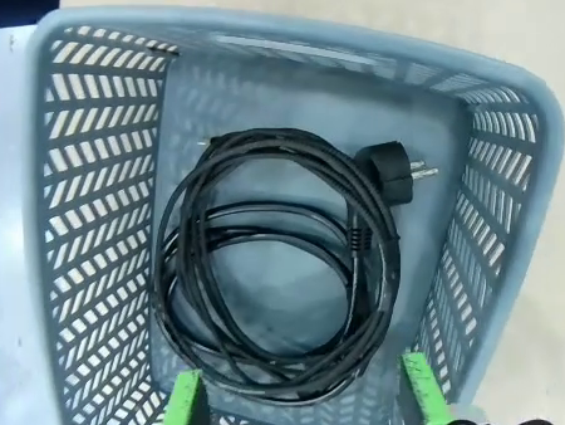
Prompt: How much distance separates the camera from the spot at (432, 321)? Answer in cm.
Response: 26.5 cm

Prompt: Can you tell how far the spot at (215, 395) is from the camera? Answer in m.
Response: 0.353 m

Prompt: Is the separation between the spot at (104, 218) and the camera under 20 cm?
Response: no

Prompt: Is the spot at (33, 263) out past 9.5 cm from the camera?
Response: yes

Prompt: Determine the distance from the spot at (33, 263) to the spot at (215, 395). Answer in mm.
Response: 205 mm

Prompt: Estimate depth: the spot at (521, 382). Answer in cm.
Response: 29.9 cm

